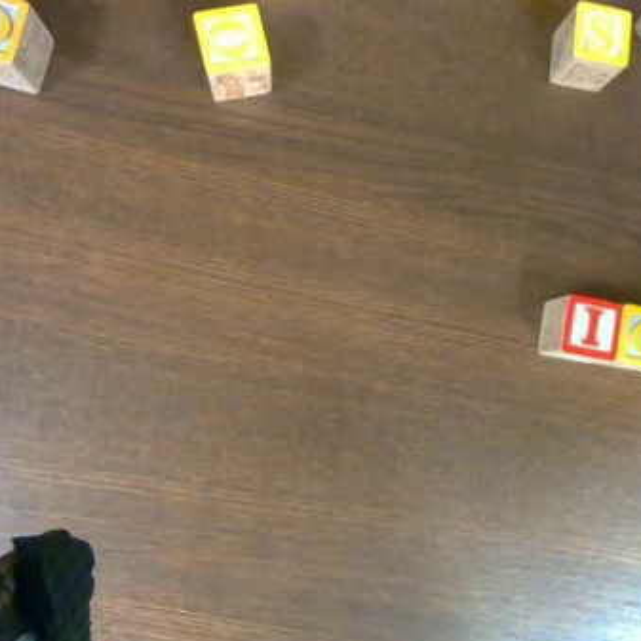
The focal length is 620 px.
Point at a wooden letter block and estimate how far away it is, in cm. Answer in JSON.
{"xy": [590, 56], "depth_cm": 31.7}
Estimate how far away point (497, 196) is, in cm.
33.7
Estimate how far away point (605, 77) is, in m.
0.33
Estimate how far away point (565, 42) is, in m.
0.33
